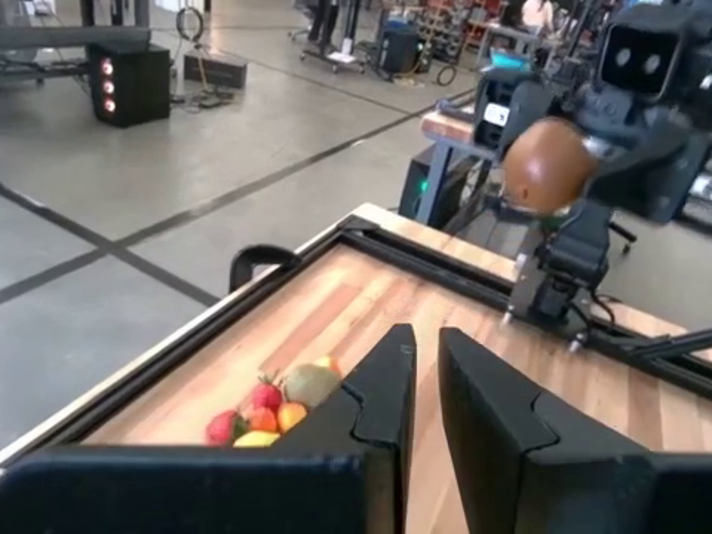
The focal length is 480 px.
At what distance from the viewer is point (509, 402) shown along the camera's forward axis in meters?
0.07

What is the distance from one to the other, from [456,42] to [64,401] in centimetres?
556.8

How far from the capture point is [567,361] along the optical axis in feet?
2.21

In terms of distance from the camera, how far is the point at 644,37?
0.28m

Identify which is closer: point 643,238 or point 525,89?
point 525,89

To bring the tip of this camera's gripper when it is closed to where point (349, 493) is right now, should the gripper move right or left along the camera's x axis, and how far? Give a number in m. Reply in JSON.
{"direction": "left", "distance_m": 0.016}

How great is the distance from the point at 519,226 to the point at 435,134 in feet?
4.29

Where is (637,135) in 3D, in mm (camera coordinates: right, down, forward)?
(177, -83, 293)

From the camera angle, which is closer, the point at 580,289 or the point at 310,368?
the point at 310,368

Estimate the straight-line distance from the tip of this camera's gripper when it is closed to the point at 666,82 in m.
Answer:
0.28

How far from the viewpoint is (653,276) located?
2.85 m

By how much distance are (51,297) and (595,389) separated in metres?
1.91

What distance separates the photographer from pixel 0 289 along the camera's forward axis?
1843mm

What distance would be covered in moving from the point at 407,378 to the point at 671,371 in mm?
758

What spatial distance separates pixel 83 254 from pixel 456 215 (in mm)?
1767

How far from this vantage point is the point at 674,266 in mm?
3021

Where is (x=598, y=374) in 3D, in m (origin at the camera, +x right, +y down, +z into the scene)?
(0.344, 0.153, 0.661)

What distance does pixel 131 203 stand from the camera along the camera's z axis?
8.376 ft

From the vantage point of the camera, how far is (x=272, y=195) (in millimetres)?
2928

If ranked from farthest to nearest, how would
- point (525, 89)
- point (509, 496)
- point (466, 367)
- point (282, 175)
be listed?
point (282, 175) → point (525, 89) → point (466, 367) → point (509, 496)

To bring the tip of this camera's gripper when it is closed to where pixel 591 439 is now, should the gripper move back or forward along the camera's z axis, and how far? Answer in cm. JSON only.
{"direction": "back", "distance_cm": 5.1}

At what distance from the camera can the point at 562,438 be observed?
5.9 cm

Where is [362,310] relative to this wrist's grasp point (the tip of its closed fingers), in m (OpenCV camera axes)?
(-0.005, 0.043, 0.586)

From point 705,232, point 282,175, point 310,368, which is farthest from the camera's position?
point 282,175

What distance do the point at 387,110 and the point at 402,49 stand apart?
1.26m

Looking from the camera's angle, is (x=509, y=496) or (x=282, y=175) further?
(x=282, y=175)

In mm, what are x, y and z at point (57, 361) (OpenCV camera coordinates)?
(-975, 309, 1605)
